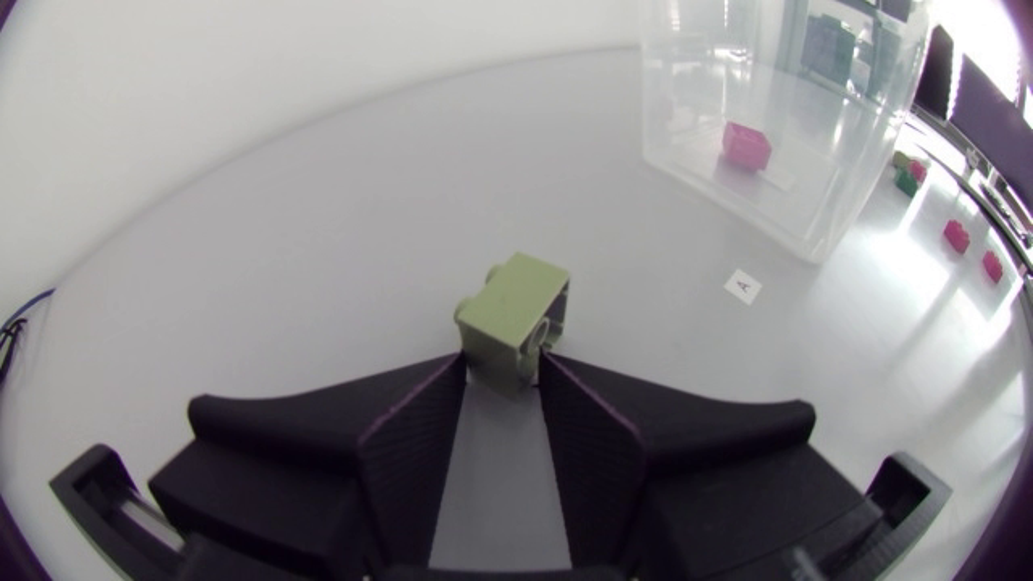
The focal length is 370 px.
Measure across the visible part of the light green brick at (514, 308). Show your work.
Actual span: about 3.5 cm
Opposite edges: (483, 368), (540, 260)
Span in the image = sqrt((540 - 483)^2 + (368 - 260)^2) = 122 px
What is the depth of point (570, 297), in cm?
14.0
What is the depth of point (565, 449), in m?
0.075
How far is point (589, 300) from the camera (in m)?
0.139
